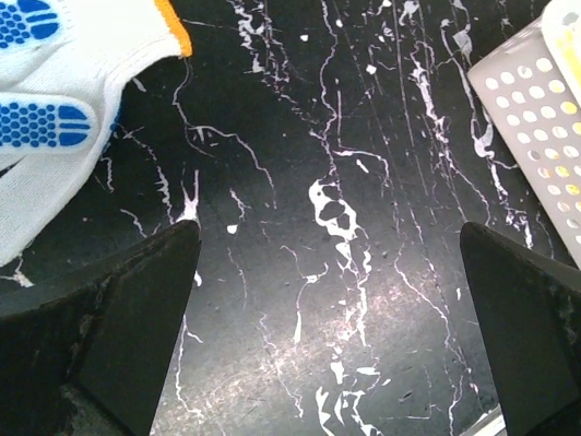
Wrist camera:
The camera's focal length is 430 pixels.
Counting only the direction the gripper points, the glove at (x=81, y=25) is ahead of the jaw tips by 0.115 m.
Measured sideways from the fingers, the position of the glove at (x=81, y=25) is 0.127 m left.
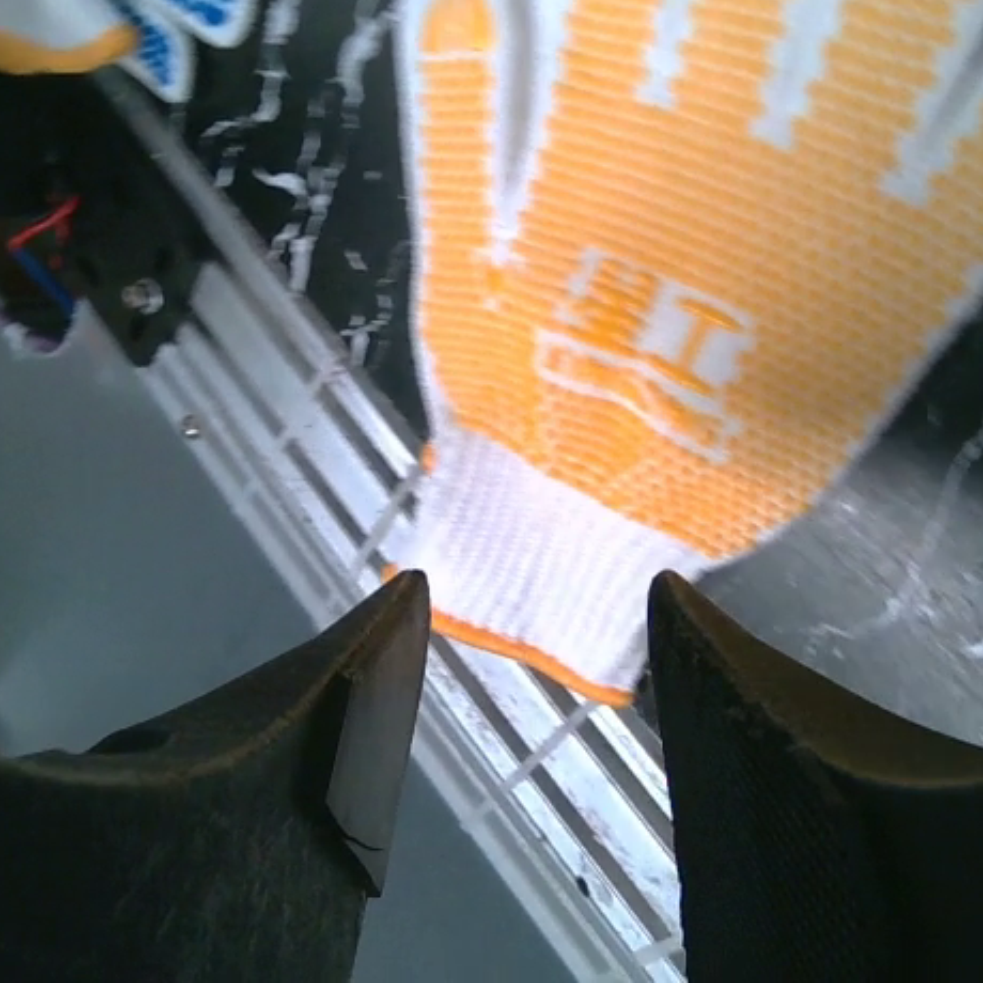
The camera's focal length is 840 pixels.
Counting only the direction the gripper points, the orange-dotted glove at (x=719, y=191) is ahead of the jaw tips by 0.078 m.
Measured sideways from the fingers, the position of the orange-dotted glove at (x=719, y=191) is 0.037 m right.
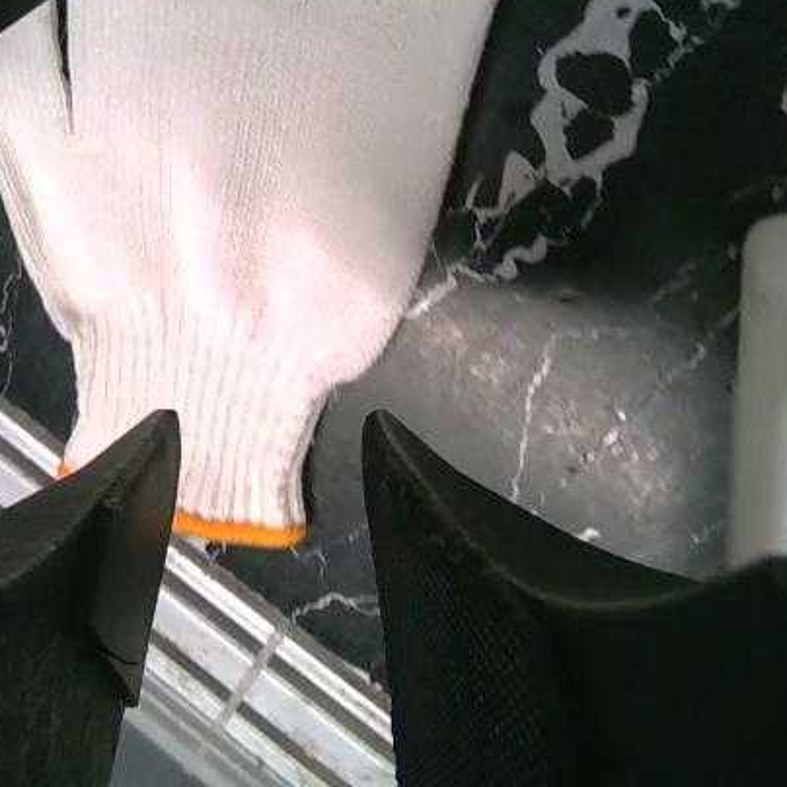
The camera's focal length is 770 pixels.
Counting only the direction the gripper points, the glove at (x=224, y=193) is ahead of the jaw tips by 0.068 m.
Measured sideways from the fingers, the position of the glove at (x=224, y=193) is 0.012 m left.
